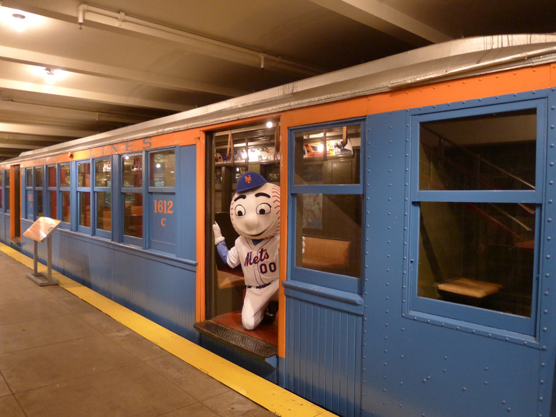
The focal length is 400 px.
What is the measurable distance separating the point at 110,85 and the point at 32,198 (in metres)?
5.76

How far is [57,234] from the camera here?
809cm

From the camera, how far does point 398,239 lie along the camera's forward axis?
2589mm

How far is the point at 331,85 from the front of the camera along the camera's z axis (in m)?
2.96

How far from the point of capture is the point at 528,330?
6.96ft

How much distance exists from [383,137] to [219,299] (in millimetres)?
2876

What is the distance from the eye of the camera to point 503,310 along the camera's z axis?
2693 millimetres

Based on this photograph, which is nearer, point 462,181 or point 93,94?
point 462,181

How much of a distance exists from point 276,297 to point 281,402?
1232 millimetres

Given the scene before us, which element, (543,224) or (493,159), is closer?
(543,224)

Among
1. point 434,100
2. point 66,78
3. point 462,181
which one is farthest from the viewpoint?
point 66,78

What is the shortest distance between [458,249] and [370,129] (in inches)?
42.3

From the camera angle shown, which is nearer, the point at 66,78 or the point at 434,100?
the point at 434,100

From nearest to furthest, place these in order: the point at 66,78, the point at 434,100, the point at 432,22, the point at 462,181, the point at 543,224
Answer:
1. the point at 543,224
2. the point at 434,100
3. the point at 462,181
4. the point at 432,22
5. the point at 66,78

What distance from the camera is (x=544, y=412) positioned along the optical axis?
205 cm

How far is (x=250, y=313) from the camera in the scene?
4075 mm

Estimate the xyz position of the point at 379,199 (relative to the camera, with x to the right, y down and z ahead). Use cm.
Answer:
(67, -6, 268)

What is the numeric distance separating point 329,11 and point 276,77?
209 centimetres

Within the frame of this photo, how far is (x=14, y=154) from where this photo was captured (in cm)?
1432

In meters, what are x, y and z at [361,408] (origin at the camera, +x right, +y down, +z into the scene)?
(0.58, 1.39, 2.80)

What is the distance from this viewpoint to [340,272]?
320 cm

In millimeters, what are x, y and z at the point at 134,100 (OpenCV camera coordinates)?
(-2230, -1682, 6178)

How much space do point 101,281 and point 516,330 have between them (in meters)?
5.89
